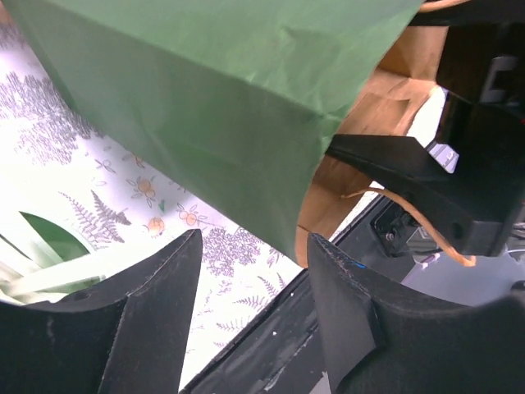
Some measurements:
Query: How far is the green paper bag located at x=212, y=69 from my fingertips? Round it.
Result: 7 cm
